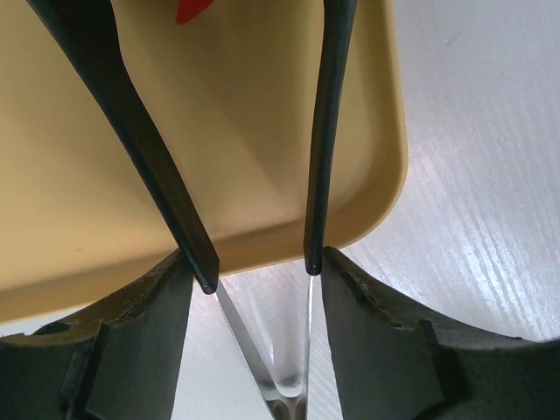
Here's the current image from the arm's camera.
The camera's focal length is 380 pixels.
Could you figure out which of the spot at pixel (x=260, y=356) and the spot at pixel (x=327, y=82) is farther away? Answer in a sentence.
Of the spot at pixel (x=260, y=356) and the spot at pixel (x=327, y=82), the one sitting further away is the spot at pixel (x=260, y=356).
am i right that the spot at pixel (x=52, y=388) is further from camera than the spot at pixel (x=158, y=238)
no
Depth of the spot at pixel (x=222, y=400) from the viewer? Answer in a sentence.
The spot at pixel (x=222, y=400) sits 22.0 cm from the camera.
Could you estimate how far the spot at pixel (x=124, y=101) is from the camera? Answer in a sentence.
Along the camera's viewing axis, the spot at pixel (x=124, y=101) is 11.2 cm out.
